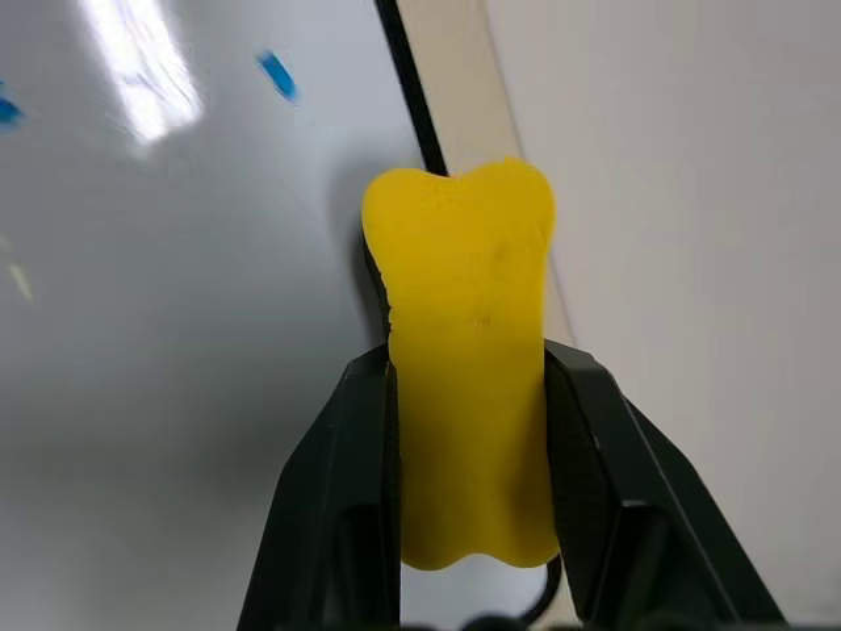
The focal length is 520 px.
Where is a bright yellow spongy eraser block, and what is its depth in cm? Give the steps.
Pixel: (460, 243)
Endpoints: (457, 176), (467, 554)
Apparent size = sqrt((467 - 457)^2 + (554 - 176)^2) = 378 px
Real size: about 6.4 cm
Distance = focal length * real size / apparent size = 520 * 6.4 / 378 = 8.8 cm
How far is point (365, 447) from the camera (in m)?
0.067
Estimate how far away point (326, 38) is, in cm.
9.5
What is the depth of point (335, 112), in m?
0.098
